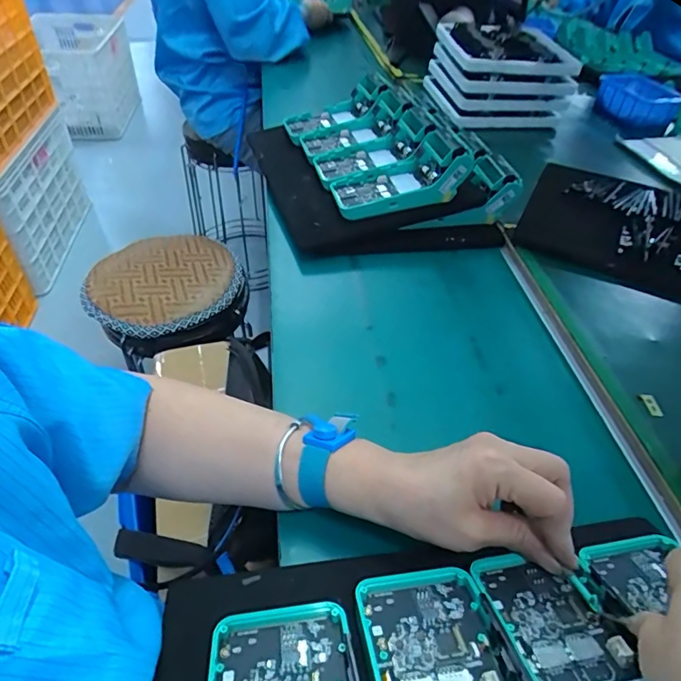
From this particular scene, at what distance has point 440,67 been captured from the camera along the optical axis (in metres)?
0.94

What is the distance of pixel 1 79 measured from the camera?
1392 mm

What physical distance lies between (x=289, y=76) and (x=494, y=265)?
729 mm

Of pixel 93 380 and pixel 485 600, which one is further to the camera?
pixel 93 380

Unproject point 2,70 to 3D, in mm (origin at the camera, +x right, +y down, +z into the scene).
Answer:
(-975, -780, 1404)

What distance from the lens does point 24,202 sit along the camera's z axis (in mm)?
1492

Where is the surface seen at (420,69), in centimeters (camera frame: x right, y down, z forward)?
(17.1, -58.3, 104.8)

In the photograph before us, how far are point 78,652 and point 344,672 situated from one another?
0.13 meters

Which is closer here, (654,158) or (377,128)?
(377,128)

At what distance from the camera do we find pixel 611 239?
2.053 feet

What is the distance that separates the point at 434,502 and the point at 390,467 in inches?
1.47

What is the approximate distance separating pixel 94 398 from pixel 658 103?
1099mm

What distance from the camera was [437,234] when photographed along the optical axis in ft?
2.09

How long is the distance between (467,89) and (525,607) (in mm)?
805

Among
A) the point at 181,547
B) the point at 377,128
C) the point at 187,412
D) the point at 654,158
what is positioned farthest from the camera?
the point at 654,158

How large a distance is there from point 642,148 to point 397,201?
2.030 ft

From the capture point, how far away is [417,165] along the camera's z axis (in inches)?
24.99

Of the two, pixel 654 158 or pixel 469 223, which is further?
pixel 654 158

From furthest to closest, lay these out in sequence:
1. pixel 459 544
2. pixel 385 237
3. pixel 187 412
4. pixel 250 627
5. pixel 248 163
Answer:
1. pixel 248 163
2. pixel 385 237
3. pixel 187 412
4. pixel 459 544
5. pixel 250 627

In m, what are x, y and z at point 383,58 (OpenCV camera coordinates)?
(0.102, -0.666, 1.148)

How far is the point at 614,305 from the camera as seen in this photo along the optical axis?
544 millimetres

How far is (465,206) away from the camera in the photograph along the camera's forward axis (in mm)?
635

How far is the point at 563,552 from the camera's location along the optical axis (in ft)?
0.97
